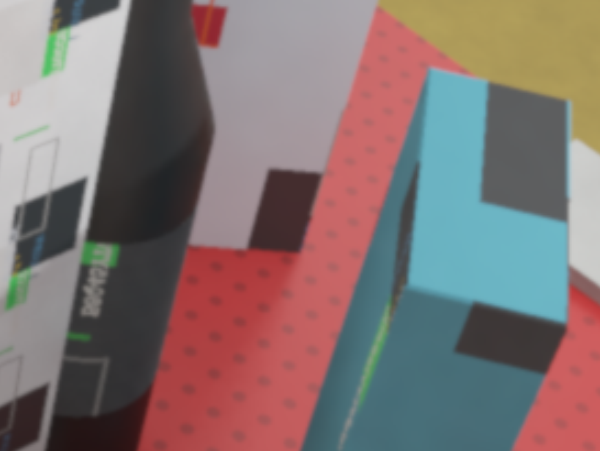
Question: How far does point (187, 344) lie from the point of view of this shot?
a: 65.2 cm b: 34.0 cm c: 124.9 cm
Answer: a

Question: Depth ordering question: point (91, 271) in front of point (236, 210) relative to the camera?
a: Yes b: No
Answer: a

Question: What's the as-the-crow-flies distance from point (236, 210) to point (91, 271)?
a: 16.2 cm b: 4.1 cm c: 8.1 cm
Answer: a

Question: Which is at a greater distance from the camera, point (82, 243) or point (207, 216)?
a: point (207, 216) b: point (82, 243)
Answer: a

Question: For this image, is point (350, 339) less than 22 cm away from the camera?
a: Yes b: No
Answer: b

